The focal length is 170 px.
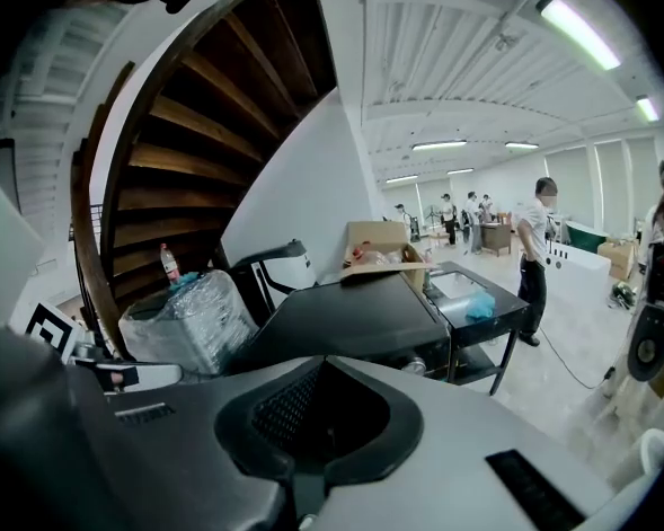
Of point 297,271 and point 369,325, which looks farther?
point 297,271

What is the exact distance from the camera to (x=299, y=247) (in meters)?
1.42

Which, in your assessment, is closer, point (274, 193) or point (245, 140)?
point (245, 140)

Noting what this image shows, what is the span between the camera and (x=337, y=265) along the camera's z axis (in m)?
1.76

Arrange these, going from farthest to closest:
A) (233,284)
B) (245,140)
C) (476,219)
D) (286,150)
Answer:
(476,219), (286,150), (245,140), (233,284)

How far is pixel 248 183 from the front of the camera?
4.930 ft

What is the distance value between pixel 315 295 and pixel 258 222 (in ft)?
4.16

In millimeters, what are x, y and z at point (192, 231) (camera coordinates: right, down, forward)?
(-1246, -311, 1260)

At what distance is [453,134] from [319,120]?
317.1cm

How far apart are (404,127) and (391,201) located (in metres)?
2.35

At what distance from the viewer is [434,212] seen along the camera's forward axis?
4.62 metres

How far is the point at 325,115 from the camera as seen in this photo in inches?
53.44

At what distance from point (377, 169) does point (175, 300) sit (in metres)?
4.91

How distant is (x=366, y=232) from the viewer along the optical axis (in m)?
1.57

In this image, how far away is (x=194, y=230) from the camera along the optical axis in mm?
1276

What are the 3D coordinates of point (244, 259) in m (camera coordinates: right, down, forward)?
(-0.707, -0.048, 1.283)

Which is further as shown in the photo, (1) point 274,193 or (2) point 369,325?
(1) point 274,193

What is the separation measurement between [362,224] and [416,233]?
3686 millimetres

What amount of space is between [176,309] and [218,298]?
0.22m

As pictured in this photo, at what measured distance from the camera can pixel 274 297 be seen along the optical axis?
1294 millimetres

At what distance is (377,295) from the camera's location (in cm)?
61.6

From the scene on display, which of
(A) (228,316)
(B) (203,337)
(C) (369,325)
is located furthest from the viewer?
(A) (228,316)

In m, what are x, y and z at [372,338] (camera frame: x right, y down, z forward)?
(0.101, 0.181, 0.396)
